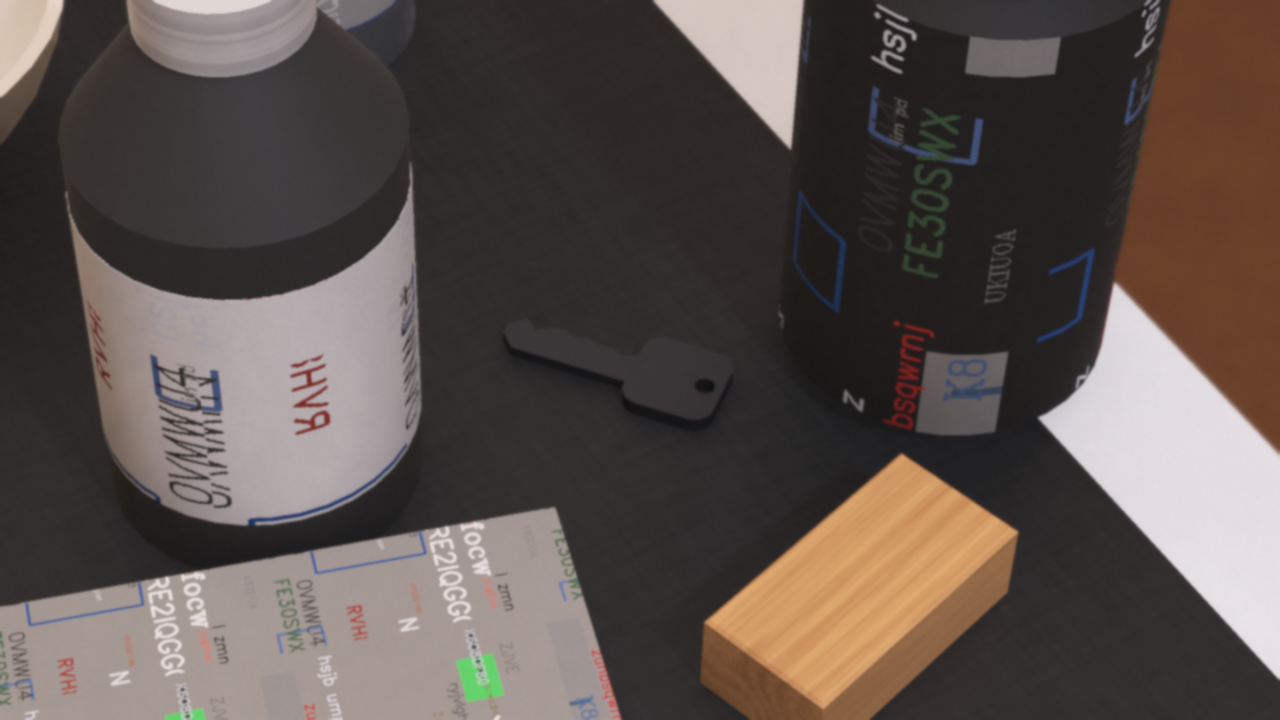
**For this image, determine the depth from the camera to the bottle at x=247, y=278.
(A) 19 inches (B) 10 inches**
(A) 19 inches

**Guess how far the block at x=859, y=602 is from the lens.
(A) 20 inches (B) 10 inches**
(A) 20 inches

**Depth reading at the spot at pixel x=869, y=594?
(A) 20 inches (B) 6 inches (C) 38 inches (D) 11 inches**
(A) 20 inches

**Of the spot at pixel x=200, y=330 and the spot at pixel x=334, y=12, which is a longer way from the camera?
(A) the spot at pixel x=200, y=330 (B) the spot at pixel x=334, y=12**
(B) the spot at pixel x=334, y=12

